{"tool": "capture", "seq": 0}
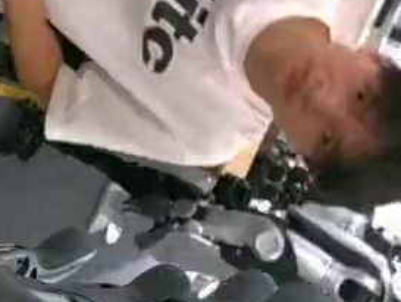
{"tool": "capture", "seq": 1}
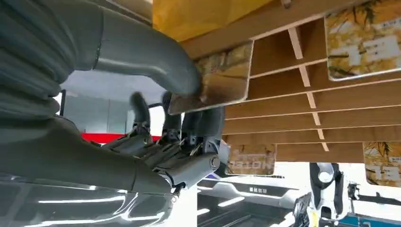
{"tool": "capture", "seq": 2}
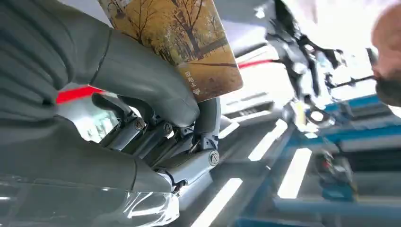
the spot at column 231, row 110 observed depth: 7.2 m
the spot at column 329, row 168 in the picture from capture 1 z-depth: 1.6 m
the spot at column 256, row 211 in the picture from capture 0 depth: 2.0 m
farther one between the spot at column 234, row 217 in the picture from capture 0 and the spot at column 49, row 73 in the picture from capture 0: the spot at column 234, row 217 in the picture from capture 0
